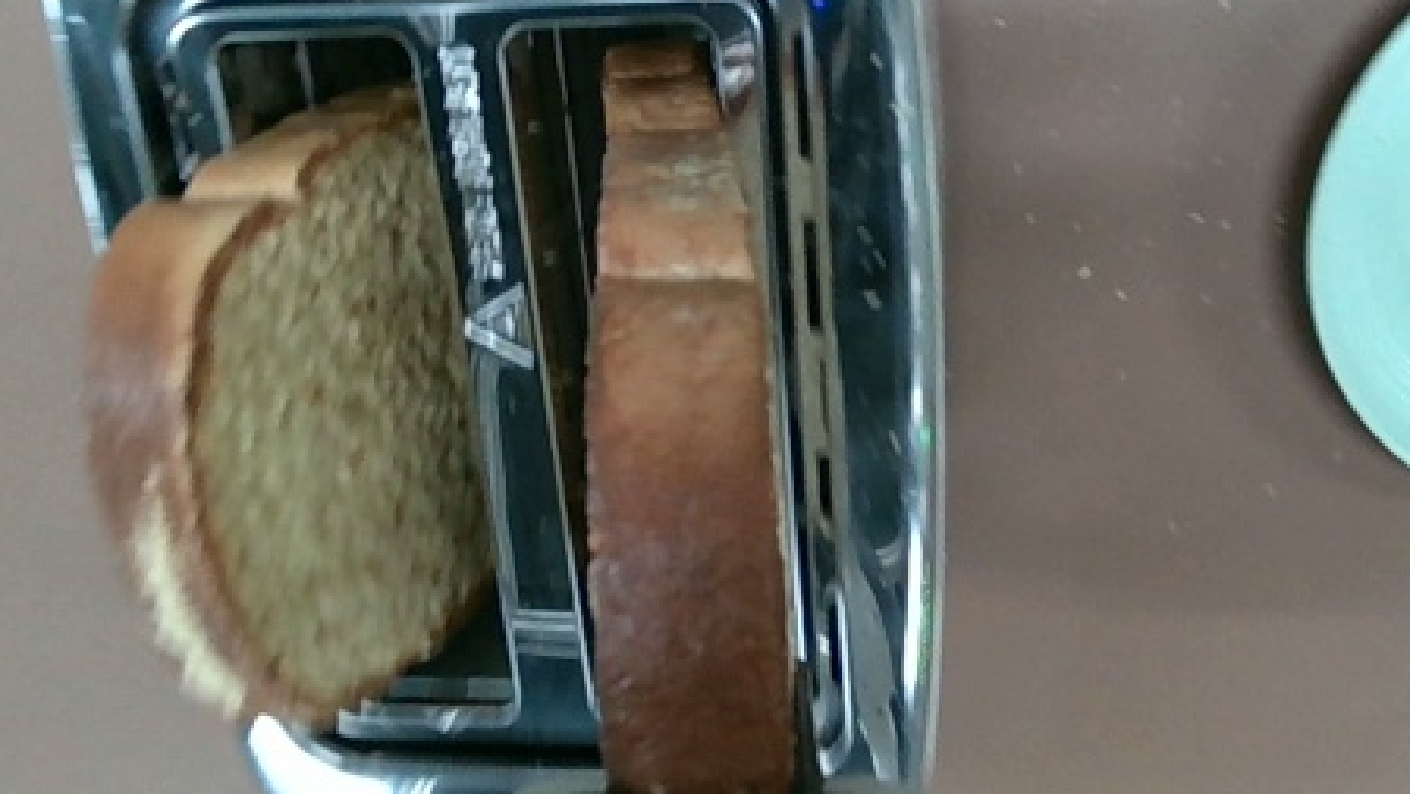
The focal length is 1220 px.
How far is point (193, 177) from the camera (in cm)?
20.4
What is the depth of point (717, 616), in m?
0.11
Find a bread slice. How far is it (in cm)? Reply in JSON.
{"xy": [274, 362], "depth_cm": 19.9}
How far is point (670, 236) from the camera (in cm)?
13.0
